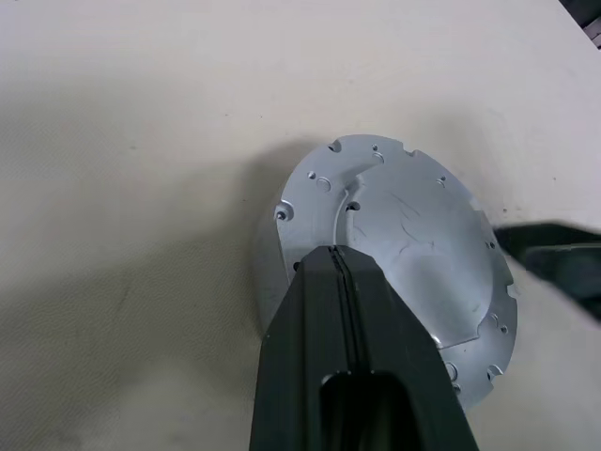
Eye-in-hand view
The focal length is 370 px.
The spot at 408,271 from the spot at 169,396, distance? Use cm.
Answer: 8.0 centimeters
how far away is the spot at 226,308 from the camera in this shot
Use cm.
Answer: 12.0 centimeters
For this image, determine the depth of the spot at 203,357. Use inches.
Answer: 4.4 inches
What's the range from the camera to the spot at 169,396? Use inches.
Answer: 4.1 inches
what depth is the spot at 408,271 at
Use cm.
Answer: 11.3 centimeters
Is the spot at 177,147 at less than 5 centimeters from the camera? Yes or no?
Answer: no
